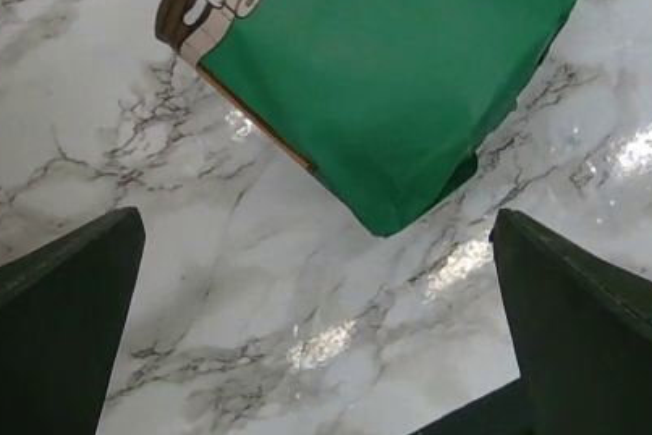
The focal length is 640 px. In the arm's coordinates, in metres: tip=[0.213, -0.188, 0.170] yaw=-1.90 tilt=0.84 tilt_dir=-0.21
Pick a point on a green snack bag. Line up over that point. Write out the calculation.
Green snack bag: at (364, 7)
Where the gripper would land: (349, 192)
Gap right in the picture ≈ 0.007 m
Gap up in the picture ≈ 0.059 m
Picture right, in the arm's axes = (cos(yaw), sin(yaw)) = (cos(-1.90), sin(-1.90)) = (-0.323, -0.946)
Picture up, in the arm's axes = (-sin(yaw), cos(yaw)) = (0.946, -0.323)
Move = gap right × picture right + gap up × picture up = 0.007 × (-0.323, -0.946) + 0.059 × (0.946, -0.323) = (0.054, -0.026) m
Goal = tip + move = (0.213, -0.188) + (0.054, -0.026) = (0.267, -0.214) m
Length of the move = √(0.054² + (-0.026)²) = 0.060 m
Lined up to begin with (within 0.02 m)? 0.060 ≥ 0.02, so no
